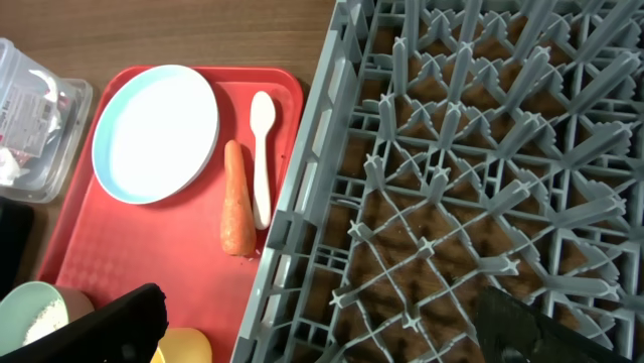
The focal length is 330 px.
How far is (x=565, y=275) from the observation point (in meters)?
0.261

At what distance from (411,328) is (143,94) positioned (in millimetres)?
428

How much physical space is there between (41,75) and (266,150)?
13.41 inches

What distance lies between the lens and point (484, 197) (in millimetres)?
291

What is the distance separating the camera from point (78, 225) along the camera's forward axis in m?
0.420

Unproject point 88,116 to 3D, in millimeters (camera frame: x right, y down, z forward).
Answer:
(-334, -92, 468)

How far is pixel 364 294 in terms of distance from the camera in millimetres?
305

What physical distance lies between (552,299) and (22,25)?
85.7cm

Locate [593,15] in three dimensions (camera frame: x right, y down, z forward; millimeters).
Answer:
(261, -157, 308)

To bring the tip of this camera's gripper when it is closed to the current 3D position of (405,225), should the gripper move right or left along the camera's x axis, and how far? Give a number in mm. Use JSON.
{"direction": "right", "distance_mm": 81}

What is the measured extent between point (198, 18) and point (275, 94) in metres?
0.190

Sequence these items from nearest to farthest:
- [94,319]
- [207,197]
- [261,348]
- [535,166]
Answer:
[94,319]
[261,348]
[535,166]
[207,197]

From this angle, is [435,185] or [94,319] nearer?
[94,319]

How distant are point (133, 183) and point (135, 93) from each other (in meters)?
0.126

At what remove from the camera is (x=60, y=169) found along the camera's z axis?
453 mm

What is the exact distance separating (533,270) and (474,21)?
22.7 centimetres

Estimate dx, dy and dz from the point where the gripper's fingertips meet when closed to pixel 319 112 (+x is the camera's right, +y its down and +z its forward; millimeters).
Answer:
(1, -91, 176)

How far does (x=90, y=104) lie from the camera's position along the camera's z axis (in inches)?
18.59

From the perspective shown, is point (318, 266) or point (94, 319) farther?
point (318, 266)

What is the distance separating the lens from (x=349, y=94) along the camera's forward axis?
0.330 metres

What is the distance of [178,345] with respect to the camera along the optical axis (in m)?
0.298

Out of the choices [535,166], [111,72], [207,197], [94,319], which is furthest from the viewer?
[111,72]

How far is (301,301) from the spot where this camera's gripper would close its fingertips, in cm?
22.9

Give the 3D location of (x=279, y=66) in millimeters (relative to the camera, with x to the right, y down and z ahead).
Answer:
(-49, -141, 403)

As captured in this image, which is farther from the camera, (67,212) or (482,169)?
(67,212)

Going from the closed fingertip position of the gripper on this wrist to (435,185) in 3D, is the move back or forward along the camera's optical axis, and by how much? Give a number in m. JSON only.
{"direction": "forward", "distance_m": 0.169}

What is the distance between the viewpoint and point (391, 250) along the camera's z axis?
1.012 ft
